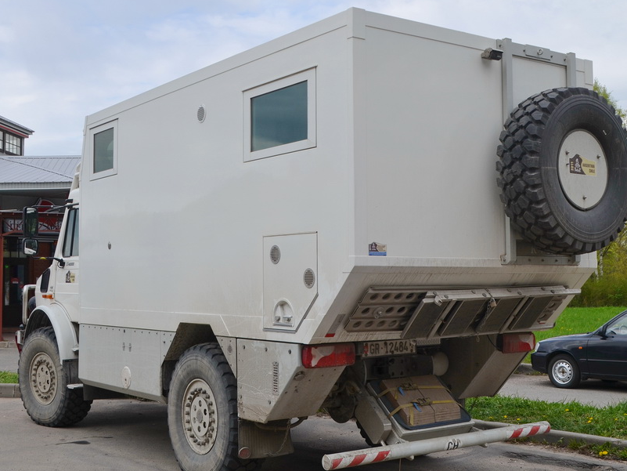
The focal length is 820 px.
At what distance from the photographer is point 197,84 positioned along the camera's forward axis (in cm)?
715

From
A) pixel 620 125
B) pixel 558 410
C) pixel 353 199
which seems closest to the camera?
pixel 353 199

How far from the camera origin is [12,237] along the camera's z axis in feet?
86.8

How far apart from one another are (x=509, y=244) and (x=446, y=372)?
171 centimetres

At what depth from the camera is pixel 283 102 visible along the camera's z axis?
6.18 meters

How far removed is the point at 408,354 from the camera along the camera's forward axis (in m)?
6.68

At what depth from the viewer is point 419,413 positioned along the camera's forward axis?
639cm

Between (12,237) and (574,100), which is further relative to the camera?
(12,237)

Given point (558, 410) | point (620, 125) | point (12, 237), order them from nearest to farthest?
point (620, 125) → point (558, 410) → point (12, 237)

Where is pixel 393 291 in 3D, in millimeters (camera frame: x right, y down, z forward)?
(561, 389, 5793)

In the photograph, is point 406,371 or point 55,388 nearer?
point 406,371

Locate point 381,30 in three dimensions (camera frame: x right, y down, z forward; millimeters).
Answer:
(480, -1445, 5756)

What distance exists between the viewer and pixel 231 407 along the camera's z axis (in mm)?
6455

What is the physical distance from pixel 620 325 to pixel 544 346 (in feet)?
4.15

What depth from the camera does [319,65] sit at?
229 inches

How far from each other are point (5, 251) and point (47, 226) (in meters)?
17.2

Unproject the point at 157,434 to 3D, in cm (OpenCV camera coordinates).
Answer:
(-174, 222, 929)

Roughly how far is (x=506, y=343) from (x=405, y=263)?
1.93m

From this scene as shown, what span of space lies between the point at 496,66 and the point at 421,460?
3750mm

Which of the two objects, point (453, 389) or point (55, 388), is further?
point (55, 388)

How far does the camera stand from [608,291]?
36.8m

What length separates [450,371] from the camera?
24.7 ft

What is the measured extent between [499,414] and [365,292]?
3.98 meters
